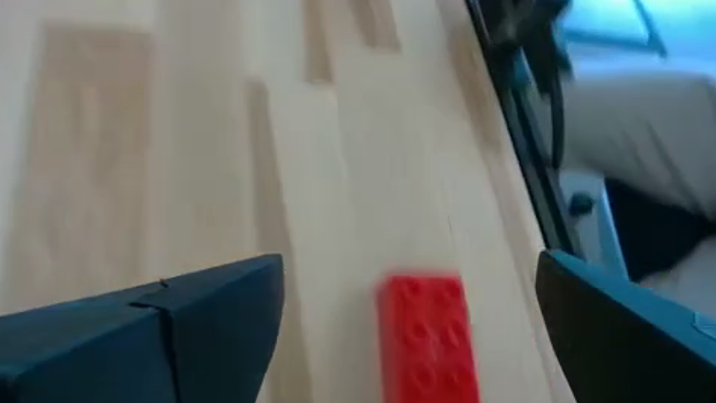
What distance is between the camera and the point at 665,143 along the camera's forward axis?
0.677 metres

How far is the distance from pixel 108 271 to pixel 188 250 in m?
0.029

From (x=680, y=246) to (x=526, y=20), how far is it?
59.7cm

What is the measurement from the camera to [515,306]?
229mm

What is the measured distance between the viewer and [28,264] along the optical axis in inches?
7.01

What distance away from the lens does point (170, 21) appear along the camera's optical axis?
0.795 feet

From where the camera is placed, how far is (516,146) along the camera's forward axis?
0.896 feet

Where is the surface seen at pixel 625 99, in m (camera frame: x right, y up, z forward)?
(0.385, 0.147, 0.689)

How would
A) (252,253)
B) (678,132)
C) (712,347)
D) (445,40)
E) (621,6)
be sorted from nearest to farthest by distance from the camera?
(712,347) → (252,253) → (445,40) → (678,132) → (621,6)

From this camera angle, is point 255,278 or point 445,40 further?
point 445,40

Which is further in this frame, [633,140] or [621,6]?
[621,6]

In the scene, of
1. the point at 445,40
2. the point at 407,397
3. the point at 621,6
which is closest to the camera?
the point at 407,397

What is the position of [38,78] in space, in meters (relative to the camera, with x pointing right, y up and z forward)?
(-0.137, 0.053, 0.210)

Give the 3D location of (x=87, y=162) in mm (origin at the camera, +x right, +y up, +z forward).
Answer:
(-110, 16, 200)

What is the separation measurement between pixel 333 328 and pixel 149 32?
0.165 meters

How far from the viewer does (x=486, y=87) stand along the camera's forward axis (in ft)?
0.945

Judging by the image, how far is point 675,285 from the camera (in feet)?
1.904

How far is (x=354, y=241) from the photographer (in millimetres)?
220

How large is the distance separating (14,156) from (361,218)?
14.2cm

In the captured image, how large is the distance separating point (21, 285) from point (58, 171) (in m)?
0.046

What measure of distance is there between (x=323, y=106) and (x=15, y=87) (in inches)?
5.23

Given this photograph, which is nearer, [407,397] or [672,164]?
[407,397]

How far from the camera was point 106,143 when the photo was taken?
0.676ft
